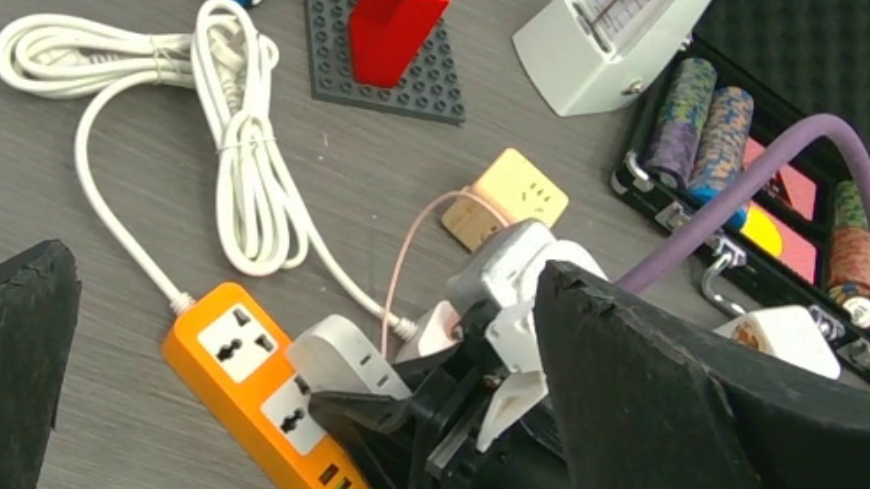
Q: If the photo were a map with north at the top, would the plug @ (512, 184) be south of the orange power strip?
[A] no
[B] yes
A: [A]
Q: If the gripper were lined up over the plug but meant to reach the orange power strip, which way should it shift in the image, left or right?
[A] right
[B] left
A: [B]
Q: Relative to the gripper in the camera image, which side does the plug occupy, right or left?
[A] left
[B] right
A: [B]
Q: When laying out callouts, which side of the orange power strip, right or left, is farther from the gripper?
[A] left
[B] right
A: [A]
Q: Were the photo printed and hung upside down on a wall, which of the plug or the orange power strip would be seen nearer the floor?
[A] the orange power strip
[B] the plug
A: [B]
